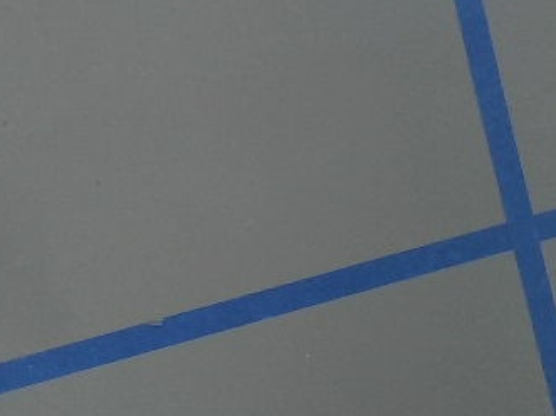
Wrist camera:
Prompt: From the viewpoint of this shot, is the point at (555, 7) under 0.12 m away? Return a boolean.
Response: false

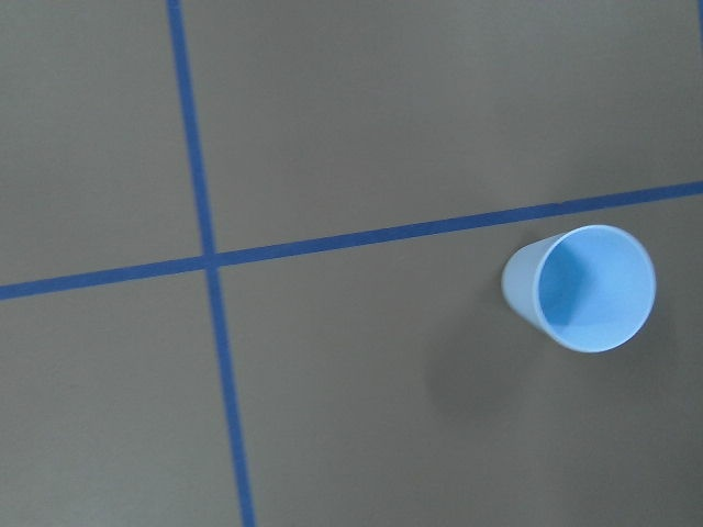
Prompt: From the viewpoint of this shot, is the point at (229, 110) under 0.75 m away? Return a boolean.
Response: true

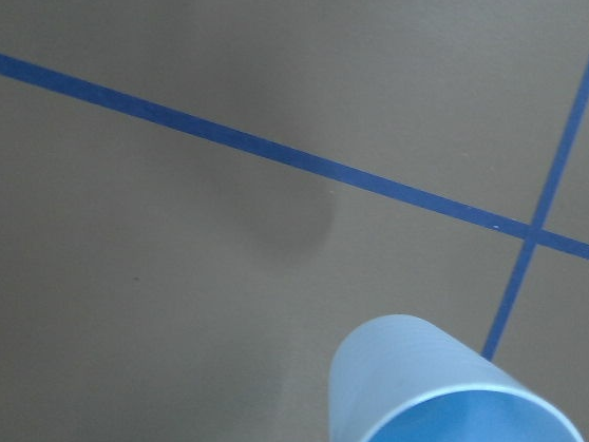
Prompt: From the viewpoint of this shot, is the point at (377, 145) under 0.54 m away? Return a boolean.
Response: true

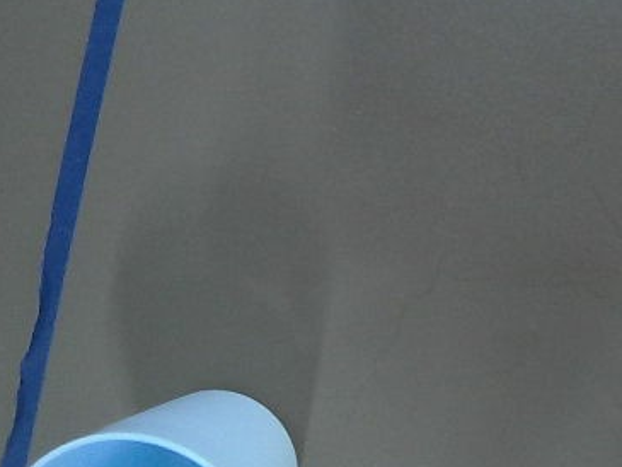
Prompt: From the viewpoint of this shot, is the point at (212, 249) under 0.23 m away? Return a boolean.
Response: false

